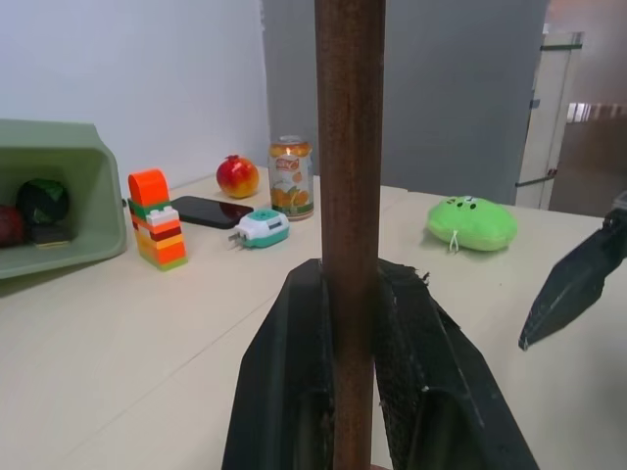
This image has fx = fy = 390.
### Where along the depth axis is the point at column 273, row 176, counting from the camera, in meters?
Roughly 0.542 m

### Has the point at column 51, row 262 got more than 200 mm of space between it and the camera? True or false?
True

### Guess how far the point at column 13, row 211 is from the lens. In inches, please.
Roughly 18.7 in

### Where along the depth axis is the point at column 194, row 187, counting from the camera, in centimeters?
Roughly 73.1 cm

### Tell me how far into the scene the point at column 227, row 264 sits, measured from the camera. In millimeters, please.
Roughly 448 mm

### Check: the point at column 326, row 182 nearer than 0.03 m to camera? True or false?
False

